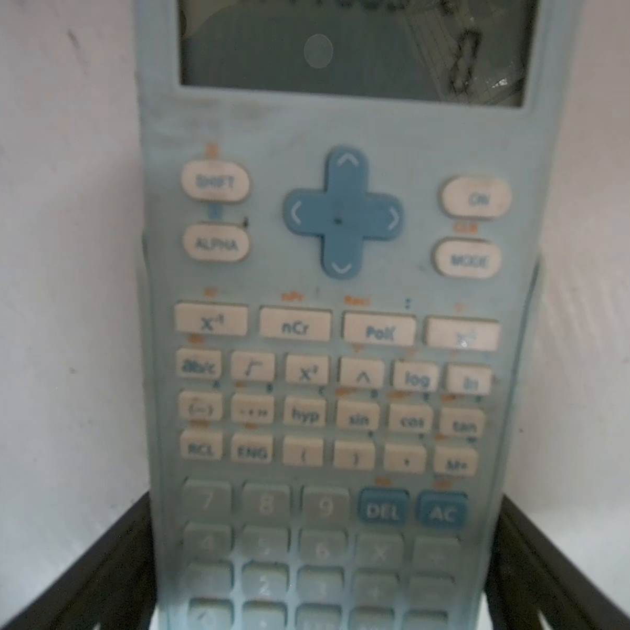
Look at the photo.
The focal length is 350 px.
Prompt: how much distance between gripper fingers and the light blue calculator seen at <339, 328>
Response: roughly 6cm

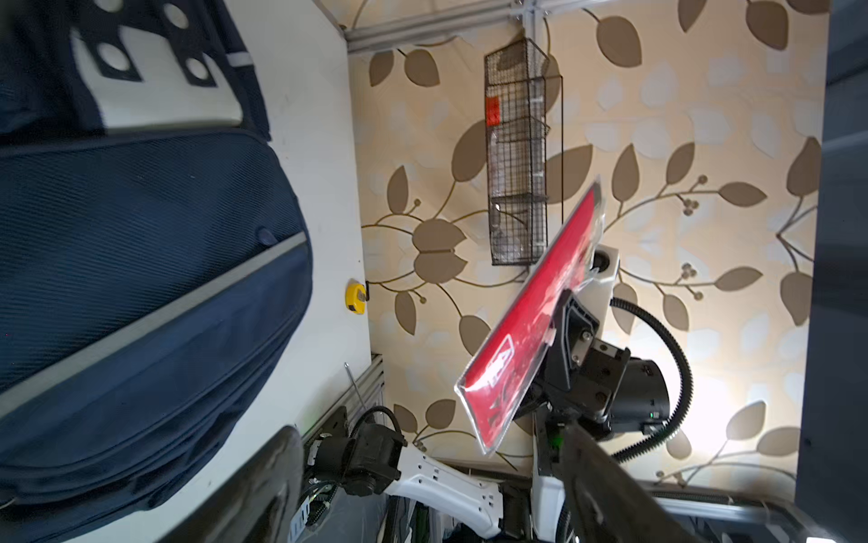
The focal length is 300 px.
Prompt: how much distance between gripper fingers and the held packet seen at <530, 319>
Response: roughly 10cm

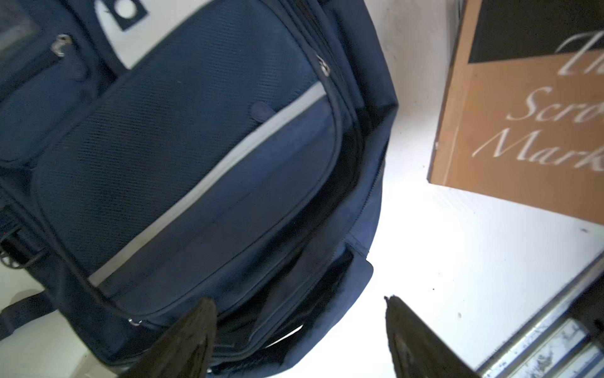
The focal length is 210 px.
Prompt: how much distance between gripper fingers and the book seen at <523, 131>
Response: roughly 13cm

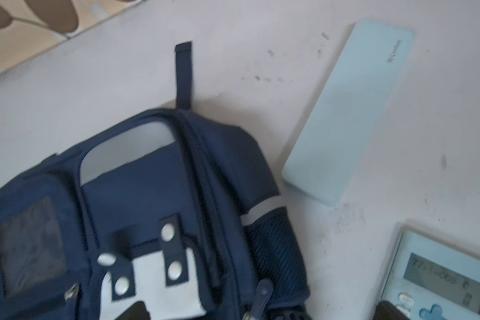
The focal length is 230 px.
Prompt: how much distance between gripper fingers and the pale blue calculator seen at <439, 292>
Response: roughly 18cm

